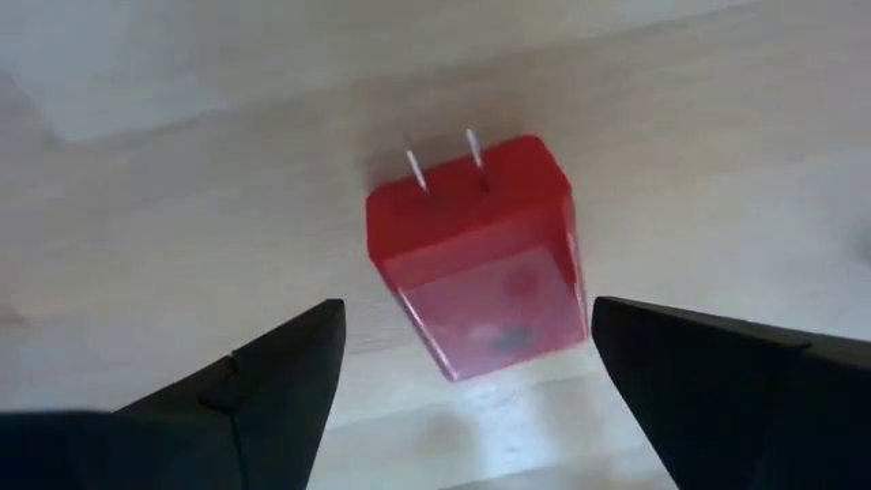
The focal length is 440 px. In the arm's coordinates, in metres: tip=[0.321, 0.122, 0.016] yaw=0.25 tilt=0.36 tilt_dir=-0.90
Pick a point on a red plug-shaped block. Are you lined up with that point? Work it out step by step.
Red plug-shaped block: pixel (470, 225)
Going straight down, the gripper lands at: (477, 319)
Gap right in the image ~ -0.003 m
Gap up in the image ~ 0.026 m
Image right, in the arm's axes = (cos(yaw), sin(yaw)) = (cos(0.25), sin(0.25)) = (0.969, 0.247)
Image up, in the arm's axes = (-sin(yaw), cos(yaw)) = (-0.247, 0.969)
Move = gap right * image right + gap up * image up = -0.003 * (0.969, 0.247) + 0.026 * (-0.247, 0.969) = (-0.009, 0.024) m
Target = tip + move = (0.321, 0.122) + (-0.009, 0.024) = (0.312, 0.146) m
Length of the move = sqrt((-0.009)**2 + 0.024**2) = 0.026 m
Lined up (within 0.02 m)? 0.026 >= 0.02, so no
